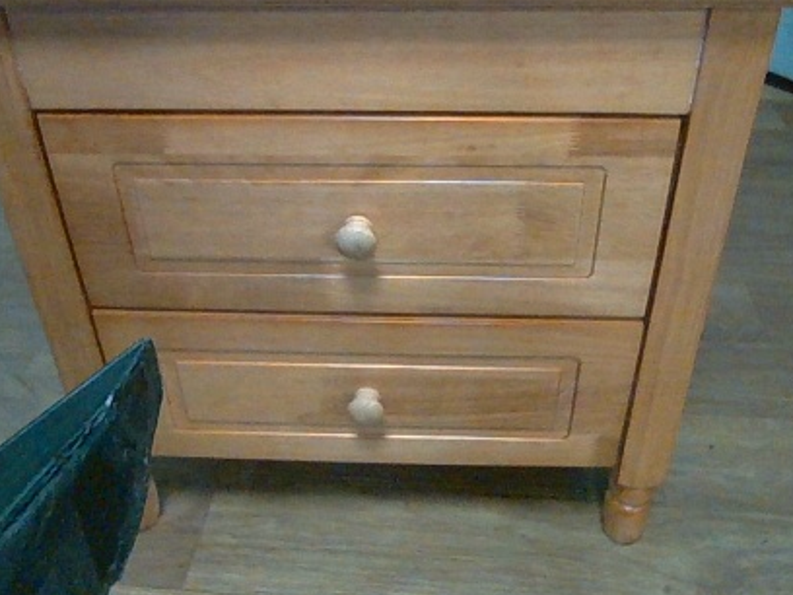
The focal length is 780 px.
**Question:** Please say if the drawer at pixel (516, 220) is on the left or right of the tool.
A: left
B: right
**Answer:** B: right

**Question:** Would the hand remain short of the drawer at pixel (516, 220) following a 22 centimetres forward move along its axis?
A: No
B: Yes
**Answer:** B: Yes

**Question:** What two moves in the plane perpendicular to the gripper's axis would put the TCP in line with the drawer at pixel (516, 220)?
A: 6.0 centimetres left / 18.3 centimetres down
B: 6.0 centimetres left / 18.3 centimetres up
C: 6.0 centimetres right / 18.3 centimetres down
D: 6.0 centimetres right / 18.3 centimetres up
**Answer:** C: 6.0 centimetres right / 18.3 centimetres down

